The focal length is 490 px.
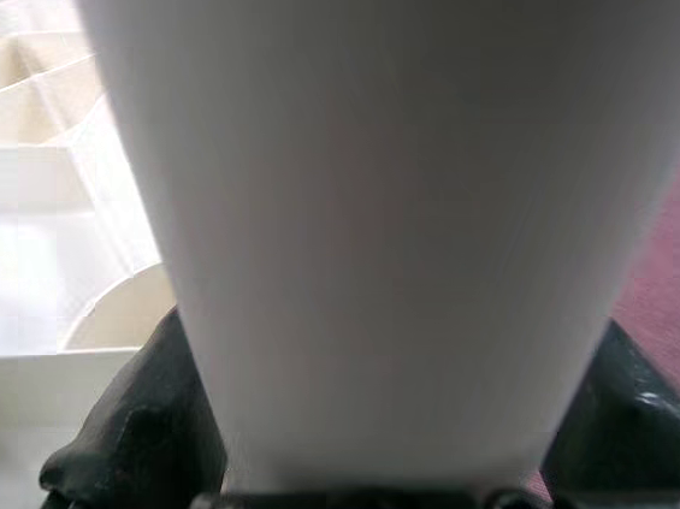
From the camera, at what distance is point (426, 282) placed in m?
0.05

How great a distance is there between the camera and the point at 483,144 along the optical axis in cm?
4.4

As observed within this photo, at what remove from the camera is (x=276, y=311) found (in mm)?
57

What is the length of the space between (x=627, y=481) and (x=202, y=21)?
0.07 m

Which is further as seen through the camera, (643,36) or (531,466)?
(531,466)

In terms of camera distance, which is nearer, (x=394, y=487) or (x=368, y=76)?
(x=368, y=76)

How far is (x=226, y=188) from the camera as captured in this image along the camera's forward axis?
1.98 inches

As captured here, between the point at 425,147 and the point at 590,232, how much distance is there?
0.02 metres

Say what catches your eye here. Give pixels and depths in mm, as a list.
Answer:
- leg (386, 211): 47 mm

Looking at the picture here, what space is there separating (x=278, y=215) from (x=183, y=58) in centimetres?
1.7

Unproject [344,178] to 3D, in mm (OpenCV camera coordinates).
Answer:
(0, -7, 46)

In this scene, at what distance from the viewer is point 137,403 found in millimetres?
61

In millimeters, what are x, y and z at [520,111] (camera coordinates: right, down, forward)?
(16, -12, 43)

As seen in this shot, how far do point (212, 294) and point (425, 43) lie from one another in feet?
0.12

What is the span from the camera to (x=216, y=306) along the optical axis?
6.1 cm

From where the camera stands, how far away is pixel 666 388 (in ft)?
0.21

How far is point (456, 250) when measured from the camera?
0.162 feet
